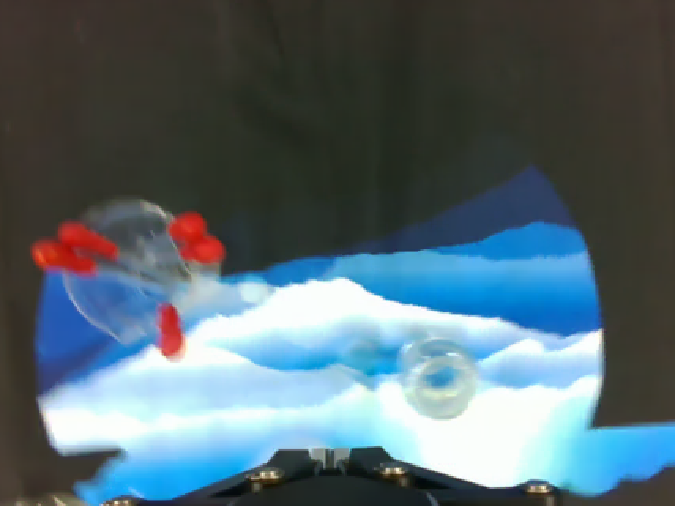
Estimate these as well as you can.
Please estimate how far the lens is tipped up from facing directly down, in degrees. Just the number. 2
